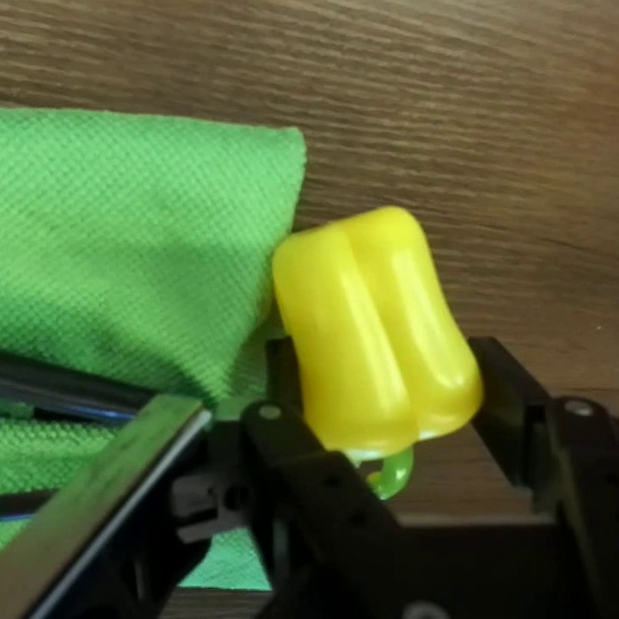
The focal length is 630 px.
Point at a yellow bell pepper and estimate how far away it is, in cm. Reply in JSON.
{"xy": [373, 334], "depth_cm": 15.0}
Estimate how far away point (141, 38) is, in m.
0.174
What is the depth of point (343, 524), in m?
0.086
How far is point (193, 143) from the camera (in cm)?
15.8
